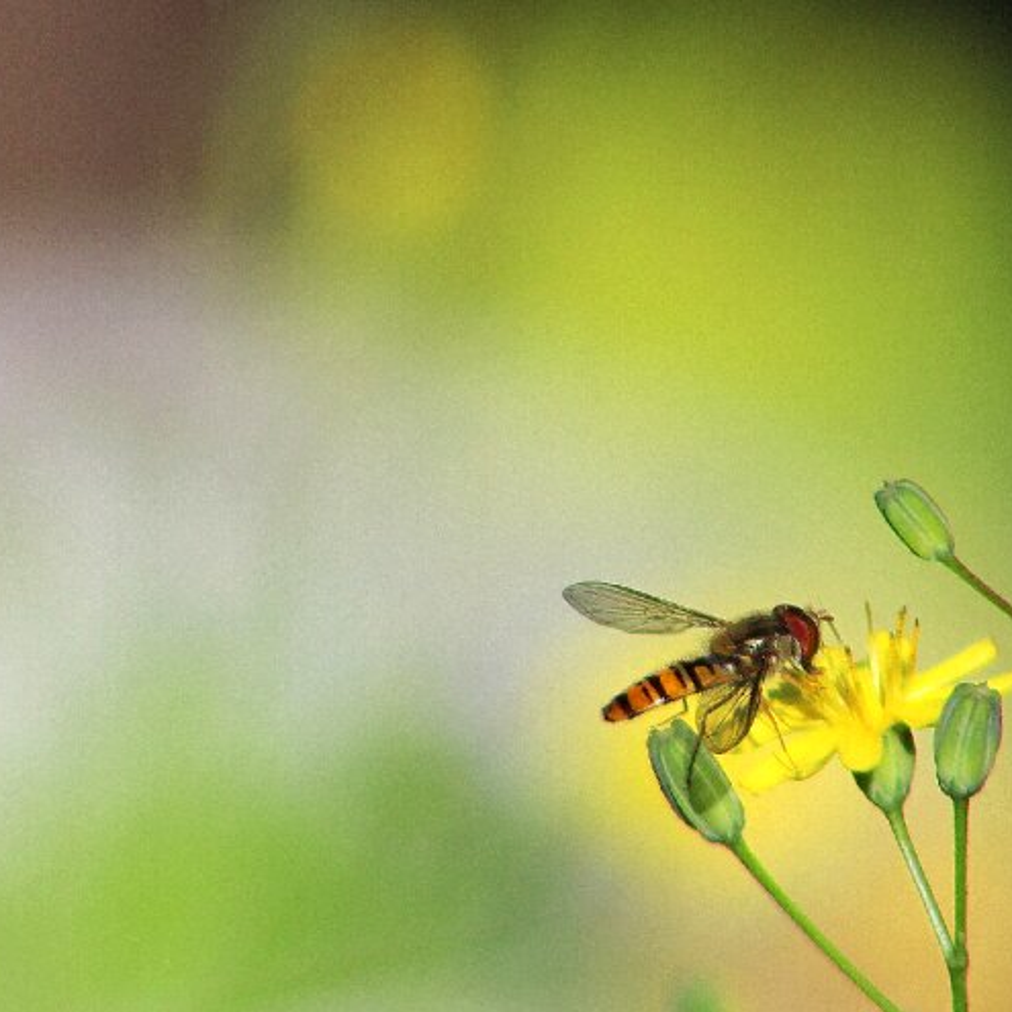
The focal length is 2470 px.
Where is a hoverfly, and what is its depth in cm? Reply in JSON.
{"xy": [714, 667], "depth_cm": 10.4}
